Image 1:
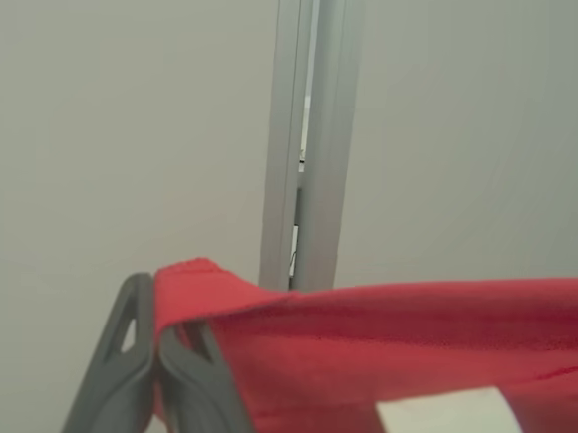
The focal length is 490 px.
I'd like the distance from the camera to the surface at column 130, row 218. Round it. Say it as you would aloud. Sixteen inches
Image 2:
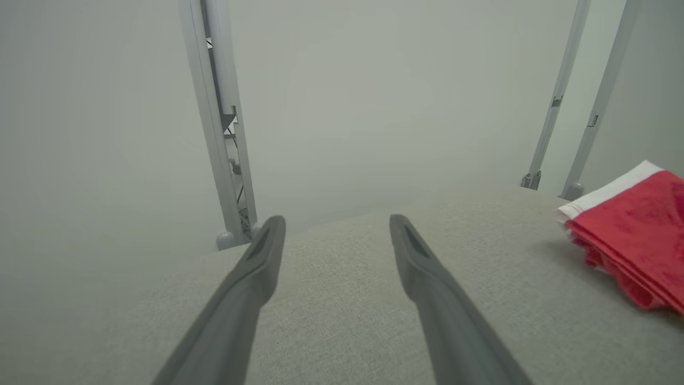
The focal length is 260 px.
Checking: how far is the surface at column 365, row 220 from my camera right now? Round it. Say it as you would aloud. Fifteen inches
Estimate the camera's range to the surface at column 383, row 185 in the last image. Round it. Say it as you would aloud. Twenty-nine inches
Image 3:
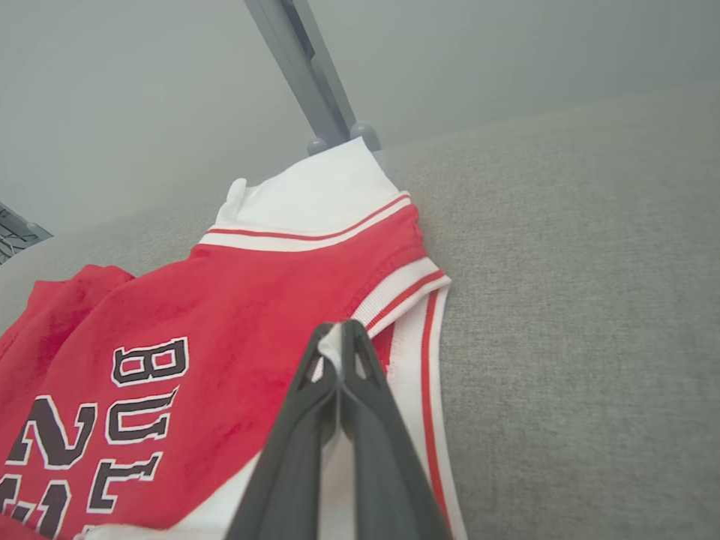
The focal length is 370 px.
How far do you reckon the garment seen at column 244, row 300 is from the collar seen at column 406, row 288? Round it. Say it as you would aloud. Four inches
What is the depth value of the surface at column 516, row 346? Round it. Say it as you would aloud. Six inches
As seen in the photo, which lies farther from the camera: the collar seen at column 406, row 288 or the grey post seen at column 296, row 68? The grey post
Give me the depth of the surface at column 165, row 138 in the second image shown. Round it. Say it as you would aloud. Eighteen inches
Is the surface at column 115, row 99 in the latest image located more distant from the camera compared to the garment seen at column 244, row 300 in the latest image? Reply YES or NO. YES
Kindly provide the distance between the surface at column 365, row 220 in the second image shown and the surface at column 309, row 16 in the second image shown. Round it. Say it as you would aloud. Sixteen inches
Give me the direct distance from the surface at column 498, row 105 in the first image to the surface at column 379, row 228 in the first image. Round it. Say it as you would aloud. Six inches
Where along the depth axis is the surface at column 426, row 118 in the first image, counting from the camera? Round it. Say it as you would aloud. Twenty inches
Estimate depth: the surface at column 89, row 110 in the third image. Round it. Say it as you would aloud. Twenty-five inches
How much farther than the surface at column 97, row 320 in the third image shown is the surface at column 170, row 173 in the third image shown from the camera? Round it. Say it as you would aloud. Twenty inches
